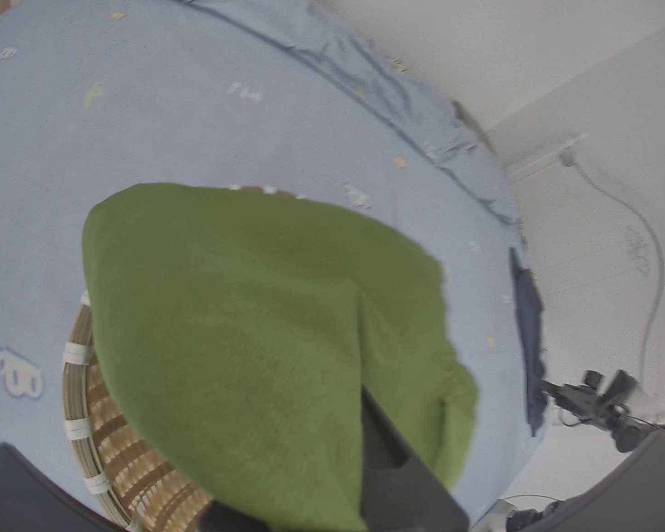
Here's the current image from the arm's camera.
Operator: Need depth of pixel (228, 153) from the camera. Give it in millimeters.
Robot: 239 millimeters.
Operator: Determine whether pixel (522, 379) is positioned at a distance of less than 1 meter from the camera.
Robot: Yes.
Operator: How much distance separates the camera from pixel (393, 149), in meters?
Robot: 0.462 meters.
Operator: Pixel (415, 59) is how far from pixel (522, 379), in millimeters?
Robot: 1665 millimeters.
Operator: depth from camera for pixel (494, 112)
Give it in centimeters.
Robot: 129.3 centimeters.
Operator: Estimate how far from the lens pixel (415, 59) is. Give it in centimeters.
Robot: 107.1 centimeters.
